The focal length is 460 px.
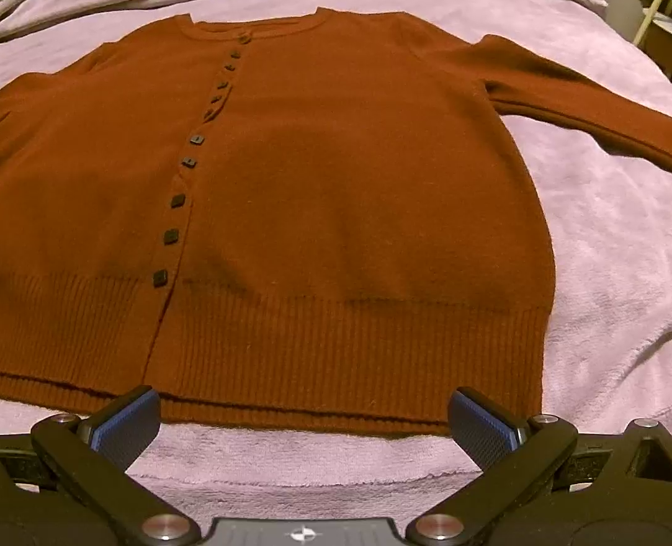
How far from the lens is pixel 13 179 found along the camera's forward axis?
0.992ft

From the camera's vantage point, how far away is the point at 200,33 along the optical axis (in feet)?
1.62

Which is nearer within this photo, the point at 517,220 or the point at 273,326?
the point at 273,326

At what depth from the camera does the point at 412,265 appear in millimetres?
262

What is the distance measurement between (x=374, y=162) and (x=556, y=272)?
141 millimetres

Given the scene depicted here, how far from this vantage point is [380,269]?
0.26 m

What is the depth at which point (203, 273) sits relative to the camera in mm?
256

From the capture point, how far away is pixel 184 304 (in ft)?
0.81

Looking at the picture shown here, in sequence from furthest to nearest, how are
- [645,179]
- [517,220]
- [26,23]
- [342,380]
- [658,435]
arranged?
1. [26,23]
2. [645,179]
3. [517,220]
4. [342,380]
5. [658,435]

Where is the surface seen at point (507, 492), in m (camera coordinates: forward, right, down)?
(0.064, 0.028, 0.034)

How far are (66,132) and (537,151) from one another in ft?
1.33

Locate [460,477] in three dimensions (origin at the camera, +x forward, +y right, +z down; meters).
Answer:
(0.203, 0.061, 0.098)

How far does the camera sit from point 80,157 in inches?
12.71

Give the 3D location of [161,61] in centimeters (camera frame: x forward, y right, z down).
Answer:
(45.1, -19.0, -23.8)

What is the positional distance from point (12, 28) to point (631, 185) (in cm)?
97.4

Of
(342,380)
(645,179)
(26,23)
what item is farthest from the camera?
(26,23)

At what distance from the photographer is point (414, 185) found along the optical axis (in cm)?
29.9

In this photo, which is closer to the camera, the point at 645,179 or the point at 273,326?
the point at 273,326

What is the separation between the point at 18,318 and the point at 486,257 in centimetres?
29.1

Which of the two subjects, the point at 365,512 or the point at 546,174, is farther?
the point at 546,174

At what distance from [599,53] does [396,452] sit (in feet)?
1.89

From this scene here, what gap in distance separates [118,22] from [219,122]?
1.439 ft

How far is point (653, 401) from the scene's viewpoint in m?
0.22
